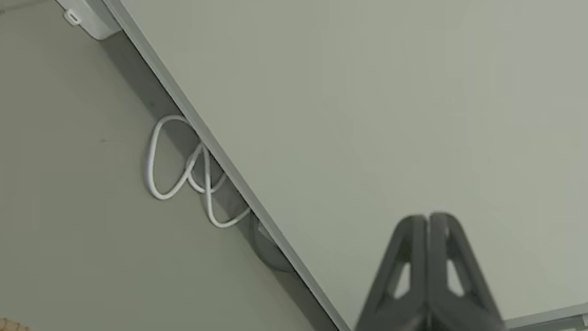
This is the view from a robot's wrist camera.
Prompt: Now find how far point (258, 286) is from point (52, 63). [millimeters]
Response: 442 mm.

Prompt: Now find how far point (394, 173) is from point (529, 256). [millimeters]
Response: 261 mm.

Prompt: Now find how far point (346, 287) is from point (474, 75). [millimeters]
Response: 449 mm.

